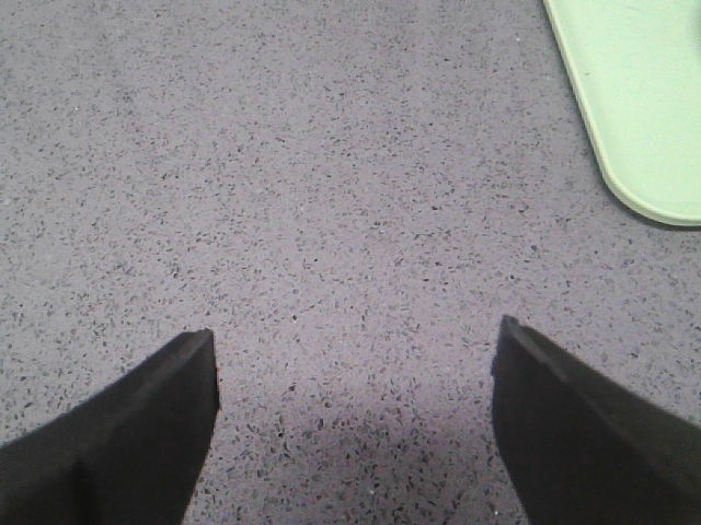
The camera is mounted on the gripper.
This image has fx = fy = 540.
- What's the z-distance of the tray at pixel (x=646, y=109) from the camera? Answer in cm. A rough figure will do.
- 31cm, roughly.
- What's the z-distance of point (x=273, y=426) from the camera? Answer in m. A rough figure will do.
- I'd say 0.22m.
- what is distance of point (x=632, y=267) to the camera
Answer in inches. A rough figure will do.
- Estimated at 10in.
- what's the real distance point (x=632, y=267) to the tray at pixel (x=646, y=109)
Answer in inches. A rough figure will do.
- Straight line: 4in.
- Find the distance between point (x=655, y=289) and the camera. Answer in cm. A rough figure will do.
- I'd estimate 25cm.
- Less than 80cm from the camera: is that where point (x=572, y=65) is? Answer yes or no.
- yes
